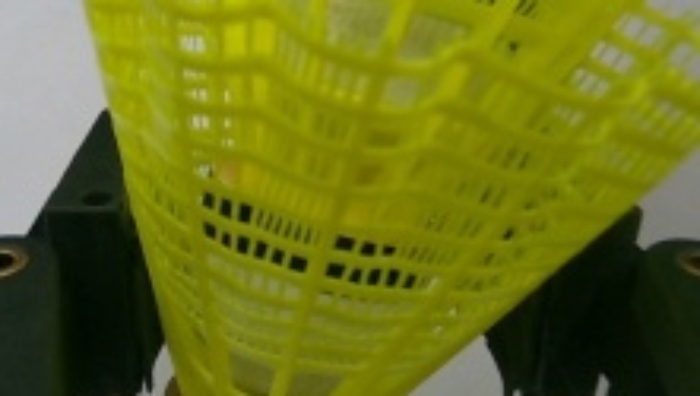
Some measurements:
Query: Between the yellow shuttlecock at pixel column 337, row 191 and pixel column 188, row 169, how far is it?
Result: ~1.4 cm.
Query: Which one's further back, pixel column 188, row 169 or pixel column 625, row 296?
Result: Pixel column 625, row 296.
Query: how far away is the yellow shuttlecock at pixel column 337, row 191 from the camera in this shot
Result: ~5.8 cm.
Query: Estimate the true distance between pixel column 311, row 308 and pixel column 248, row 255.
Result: ~0.9 cm.
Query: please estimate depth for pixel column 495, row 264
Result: ~6.9 cm.
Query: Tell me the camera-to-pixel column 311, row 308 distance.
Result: ~6.8 cm.
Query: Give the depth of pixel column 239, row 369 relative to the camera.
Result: ~7.6 cm.
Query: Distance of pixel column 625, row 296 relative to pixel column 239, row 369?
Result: ~4.7 cm.
